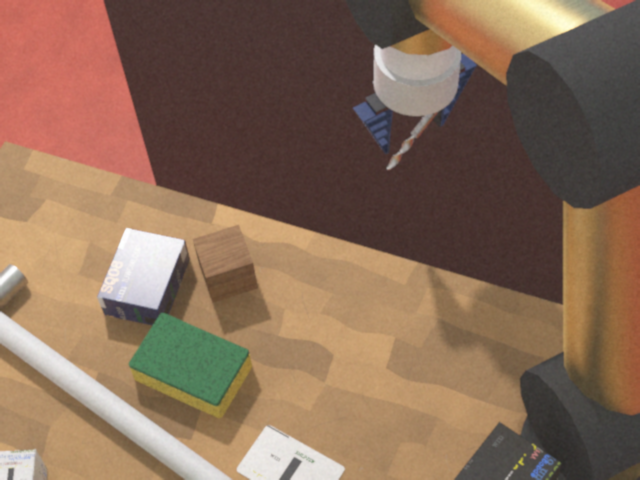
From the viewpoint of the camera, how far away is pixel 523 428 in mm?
1138

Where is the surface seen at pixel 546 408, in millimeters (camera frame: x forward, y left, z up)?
(1024, -183, -136)

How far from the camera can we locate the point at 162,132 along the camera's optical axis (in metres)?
1.75

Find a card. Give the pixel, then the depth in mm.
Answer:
[286,460], 1168 mm

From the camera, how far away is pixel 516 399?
3.902ft

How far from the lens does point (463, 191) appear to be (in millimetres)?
1592

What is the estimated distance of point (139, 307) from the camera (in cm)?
122.9

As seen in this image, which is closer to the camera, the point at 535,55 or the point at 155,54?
the point at 535,55

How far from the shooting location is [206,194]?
183.8 centimetres

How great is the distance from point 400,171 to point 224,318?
17.14 inches

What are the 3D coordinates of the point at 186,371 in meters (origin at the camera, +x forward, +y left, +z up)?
(1.189, 0.125, -0.123)

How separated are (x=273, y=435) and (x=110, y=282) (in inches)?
8.78

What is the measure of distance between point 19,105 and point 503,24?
1.52 m

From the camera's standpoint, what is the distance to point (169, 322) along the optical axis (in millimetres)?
1219

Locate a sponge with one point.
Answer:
[191, 365]

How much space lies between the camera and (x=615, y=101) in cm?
74.0

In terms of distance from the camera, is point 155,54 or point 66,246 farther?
point 155,54

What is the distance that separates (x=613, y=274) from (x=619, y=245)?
1.17 inches
